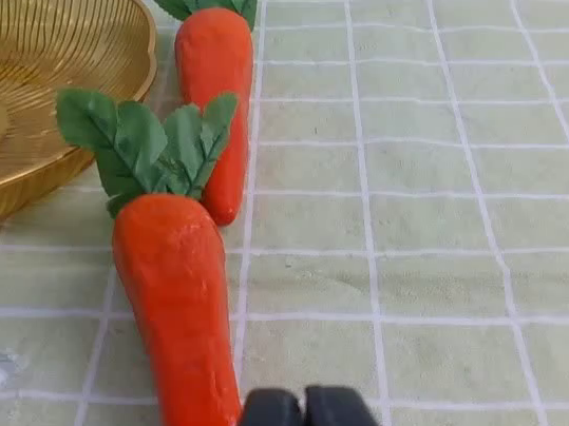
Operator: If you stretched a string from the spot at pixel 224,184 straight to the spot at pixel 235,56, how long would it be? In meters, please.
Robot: Somewhere around 0.086 meters.
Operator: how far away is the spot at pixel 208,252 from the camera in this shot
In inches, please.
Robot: That's 12.5 inches.
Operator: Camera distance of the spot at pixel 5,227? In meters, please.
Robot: Roughly 0.384 meters from the viewpoint.
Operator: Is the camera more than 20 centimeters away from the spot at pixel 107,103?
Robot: Yes
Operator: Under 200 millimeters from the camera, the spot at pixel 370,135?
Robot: No
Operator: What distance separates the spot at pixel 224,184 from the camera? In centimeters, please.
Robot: About 37.6 centimeters from the camera.
